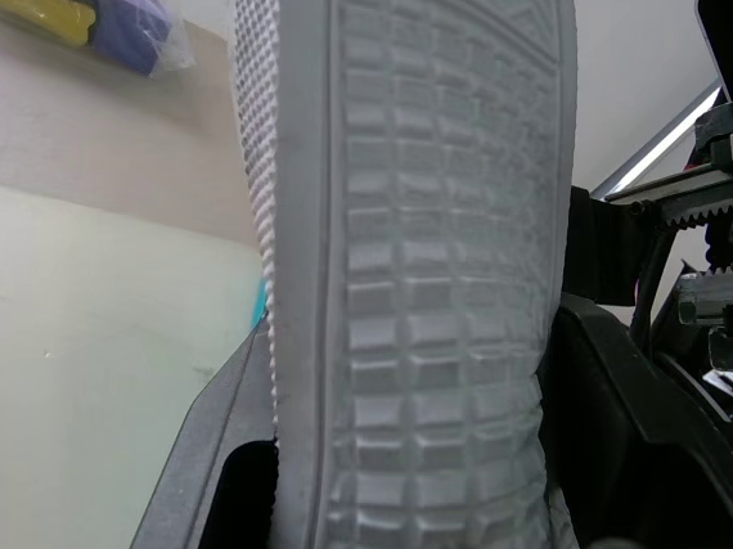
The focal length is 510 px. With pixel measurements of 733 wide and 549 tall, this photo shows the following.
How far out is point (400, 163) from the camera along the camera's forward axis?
0.061m

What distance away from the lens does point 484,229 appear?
64mm

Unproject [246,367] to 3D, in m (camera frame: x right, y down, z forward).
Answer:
(-0.017, 0.013, 0.072)

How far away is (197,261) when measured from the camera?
12.20 inches

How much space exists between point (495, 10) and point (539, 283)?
3.7cm

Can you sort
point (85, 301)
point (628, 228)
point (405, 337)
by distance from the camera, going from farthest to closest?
point (85, 301), point (628, 228), point (405, 337)

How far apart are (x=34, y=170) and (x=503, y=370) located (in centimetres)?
31.3

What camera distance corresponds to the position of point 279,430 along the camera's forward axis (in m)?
0.061

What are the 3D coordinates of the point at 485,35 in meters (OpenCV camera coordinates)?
(0.016, -0.032, 0.067)

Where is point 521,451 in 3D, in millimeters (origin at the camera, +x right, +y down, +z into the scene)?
(20, 23, 63)

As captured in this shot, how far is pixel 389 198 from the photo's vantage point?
6.1 centimetres

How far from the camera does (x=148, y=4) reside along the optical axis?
1.218 ft

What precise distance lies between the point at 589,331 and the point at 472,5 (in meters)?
0.047

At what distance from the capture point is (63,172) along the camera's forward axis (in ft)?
0.994

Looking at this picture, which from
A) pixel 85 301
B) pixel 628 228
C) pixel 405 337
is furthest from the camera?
pixel 85 301

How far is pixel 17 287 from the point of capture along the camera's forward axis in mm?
227

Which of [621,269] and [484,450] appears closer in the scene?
[484,450]

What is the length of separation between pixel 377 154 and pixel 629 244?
9.8 cm

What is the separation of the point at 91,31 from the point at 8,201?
14.9cm

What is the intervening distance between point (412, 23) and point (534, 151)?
0.024m

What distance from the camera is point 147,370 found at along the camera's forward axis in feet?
0.774

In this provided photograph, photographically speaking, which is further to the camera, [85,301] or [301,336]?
[85,301]

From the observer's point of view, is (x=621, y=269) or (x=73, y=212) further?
(x=73, y=212)
